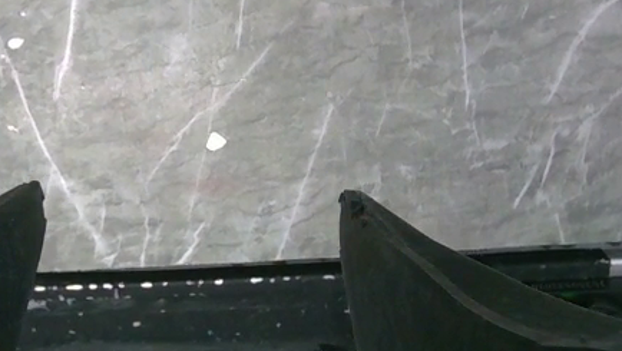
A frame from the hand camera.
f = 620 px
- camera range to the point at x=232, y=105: 29.0 cm.
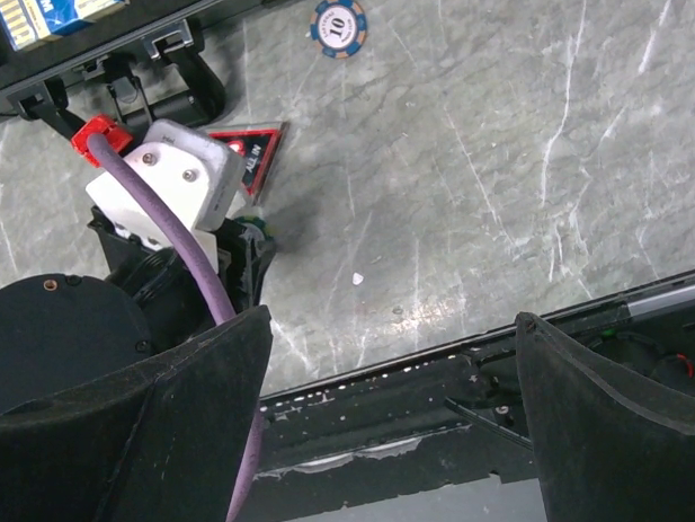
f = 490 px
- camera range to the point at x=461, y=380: 38.3 cm.
